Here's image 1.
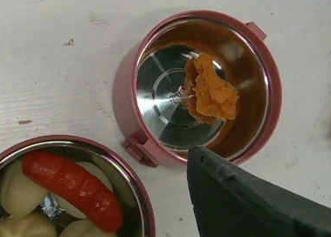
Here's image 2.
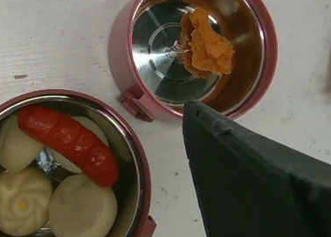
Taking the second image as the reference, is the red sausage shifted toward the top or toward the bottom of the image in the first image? toward the bottom
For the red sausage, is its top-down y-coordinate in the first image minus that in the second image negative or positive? positive
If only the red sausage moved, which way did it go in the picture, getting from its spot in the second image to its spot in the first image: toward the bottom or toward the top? toward the bottom
